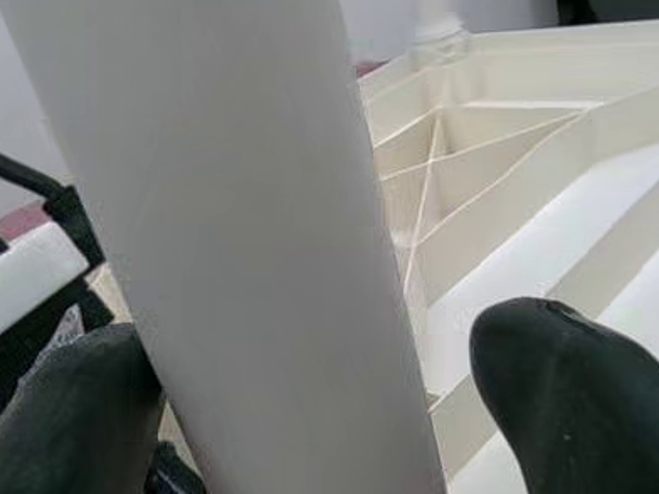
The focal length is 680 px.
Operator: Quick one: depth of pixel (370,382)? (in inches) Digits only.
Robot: 3
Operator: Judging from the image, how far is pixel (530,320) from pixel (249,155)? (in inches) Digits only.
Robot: 2
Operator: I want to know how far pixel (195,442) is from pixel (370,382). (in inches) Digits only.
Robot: 1
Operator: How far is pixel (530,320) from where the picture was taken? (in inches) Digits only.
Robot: 4
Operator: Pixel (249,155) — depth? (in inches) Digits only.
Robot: 3
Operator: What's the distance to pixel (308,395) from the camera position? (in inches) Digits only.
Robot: 3
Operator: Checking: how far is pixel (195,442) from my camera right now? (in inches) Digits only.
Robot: 3
